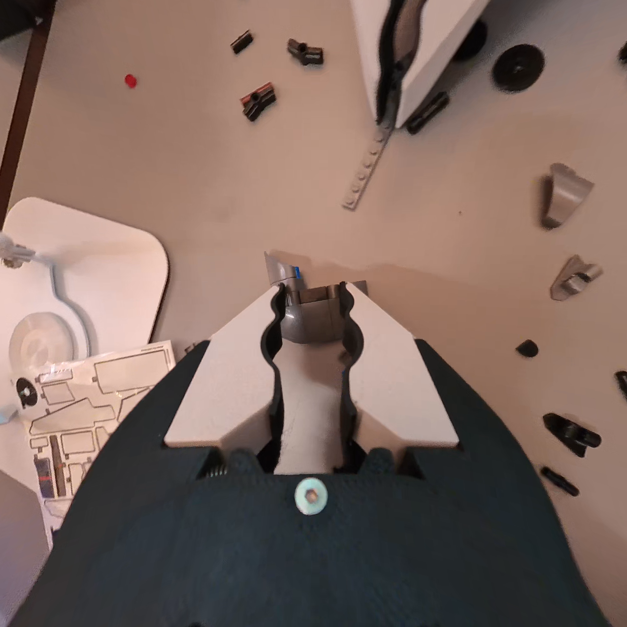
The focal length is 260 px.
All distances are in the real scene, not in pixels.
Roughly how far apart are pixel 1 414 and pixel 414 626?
324mm

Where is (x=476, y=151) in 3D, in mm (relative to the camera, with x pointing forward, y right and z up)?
(150, 93, 93)

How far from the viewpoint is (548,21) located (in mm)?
143

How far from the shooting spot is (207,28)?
0.189m

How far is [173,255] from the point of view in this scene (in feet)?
0.635

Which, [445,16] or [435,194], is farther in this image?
[435,194]

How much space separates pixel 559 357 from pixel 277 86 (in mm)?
238

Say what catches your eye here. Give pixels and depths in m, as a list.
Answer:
- small red round stud (129,81): 0.199 m
- black wheel disc (518,67): 0.143 m
- beige tabletop (203,163): 0.189 m
- printed sticker sheet (95,400): 0.196 m
- white rounded-corner tray (112,244): 0.201 m
- black-and-red connector (258,101): 0.172 m

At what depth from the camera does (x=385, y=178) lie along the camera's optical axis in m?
0.161

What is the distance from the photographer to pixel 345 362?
0.165 meters

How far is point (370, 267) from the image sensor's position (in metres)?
0.163

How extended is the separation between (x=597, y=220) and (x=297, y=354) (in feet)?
0.589

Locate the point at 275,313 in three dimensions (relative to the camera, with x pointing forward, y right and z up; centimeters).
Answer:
(10.8, -1.6, 0.0)

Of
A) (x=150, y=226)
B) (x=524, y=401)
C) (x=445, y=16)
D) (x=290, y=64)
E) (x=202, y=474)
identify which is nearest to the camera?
(x=202, y=474)

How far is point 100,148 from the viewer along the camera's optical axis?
20.8 centimetres

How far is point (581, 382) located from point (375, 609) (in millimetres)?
166

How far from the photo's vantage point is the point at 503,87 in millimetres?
147

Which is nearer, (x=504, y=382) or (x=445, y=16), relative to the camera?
(x=445, y=16)
